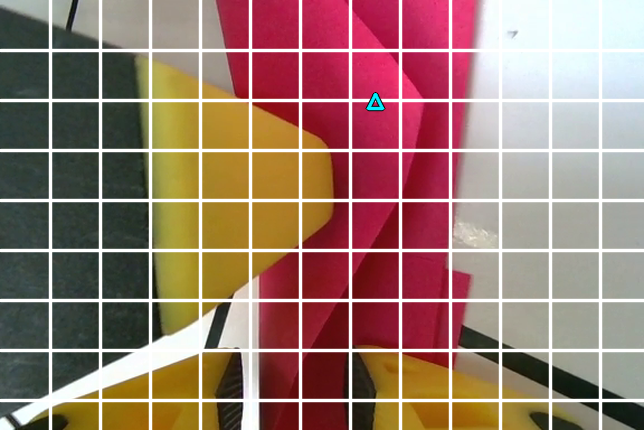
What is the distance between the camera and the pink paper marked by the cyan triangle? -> 90 mm
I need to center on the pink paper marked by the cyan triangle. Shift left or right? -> Right
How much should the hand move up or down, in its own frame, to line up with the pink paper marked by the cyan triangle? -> 51 mm up
